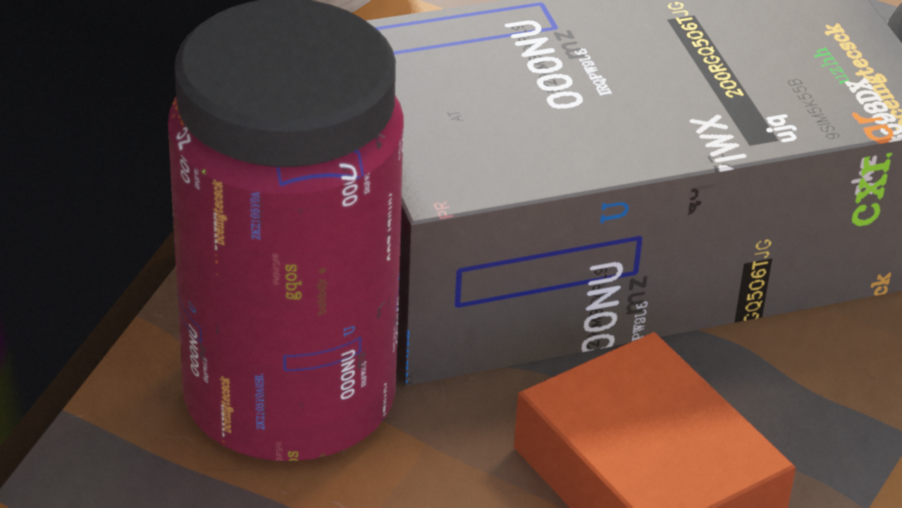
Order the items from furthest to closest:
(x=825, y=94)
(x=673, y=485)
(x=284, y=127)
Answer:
(x=825, y=94) → (x=673, y=485) → (x=284, y=127)

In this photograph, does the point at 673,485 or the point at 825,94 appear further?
the point at 825,94

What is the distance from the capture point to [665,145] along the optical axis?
0.66 meters

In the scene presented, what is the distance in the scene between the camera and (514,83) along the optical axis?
0.68 meters

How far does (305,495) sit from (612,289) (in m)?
0.11

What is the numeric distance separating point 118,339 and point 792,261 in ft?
0.67

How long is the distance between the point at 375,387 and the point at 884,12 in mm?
288

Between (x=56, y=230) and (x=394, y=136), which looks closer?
(x=394, y=136)

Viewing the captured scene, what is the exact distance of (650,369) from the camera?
25.37 inches

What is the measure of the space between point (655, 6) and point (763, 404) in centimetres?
13.1

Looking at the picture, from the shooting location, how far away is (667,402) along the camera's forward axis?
0.63 metres

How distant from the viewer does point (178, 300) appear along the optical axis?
629 mm

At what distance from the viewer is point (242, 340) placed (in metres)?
0.61

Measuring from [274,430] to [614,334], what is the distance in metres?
0.11

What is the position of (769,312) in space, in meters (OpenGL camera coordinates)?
(0.097, -0.018, -0.696)

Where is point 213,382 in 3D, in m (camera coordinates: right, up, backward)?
(-0.065, -0.035, -0.626)

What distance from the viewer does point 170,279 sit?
2.299ft

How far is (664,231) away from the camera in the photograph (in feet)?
2.16

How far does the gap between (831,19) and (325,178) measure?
20.8cm

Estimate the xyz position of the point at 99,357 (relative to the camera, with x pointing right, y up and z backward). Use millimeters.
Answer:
(-103, -30, -670)

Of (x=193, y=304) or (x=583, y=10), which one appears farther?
(x=583, y=10)

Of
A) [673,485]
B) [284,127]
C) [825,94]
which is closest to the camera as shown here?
[284,127]

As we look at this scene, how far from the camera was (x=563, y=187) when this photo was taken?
64.1 cm
